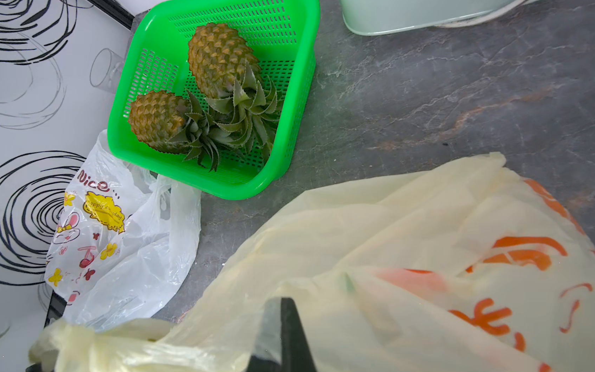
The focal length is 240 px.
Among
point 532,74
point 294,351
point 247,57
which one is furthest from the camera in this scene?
point 247,57

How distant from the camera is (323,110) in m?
0.341

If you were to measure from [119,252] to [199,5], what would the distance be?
43.9 cm

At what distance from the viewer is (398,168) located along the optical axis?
0.292 m

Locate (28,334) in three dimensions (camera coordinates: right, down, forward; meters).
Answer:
(-0.666, 0.342, 0.549)

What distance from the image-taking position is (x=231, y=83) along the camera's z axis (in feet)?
0.993

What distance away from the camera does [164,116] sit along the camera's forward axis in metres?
0.343

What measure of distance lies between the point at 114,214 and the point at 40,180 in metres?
0.268

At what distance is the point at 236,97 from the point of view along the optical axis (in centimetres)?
28.6

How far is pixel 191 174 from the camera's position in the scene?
0.968ft

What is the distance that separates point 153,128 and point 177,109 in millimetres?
49

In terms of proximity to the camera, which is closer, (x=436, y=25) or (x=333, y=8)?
(x=436, y=25)

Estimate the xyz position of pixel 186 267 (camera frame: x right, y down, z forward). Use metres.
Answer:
(-0.193, 0.131, 0.401)

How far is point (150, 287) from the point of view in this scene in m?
0.408

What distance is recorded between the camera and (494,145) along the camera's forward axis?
0.258m

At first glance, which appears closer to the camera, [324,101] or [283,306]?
[283,306]

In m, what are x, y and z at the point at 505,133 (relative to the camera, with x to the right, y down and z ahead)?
(0.211, -0.050, 0.256)

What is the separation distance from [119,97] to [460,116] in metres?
0.530

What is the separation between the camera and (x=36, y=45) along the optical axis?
0.497m

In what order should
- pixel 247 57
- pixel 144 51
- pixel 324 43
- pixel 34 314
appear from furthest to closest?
1. pixel 34 314
2. pixel 144 51
3. pixel 324 43
4. pixel 247 57

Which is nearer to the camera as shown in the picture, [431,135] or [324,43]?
[431,135]

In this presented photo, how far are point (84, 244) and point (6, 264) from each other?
226 millimetres

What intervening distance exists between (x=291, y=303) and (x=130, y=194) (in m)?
0.493
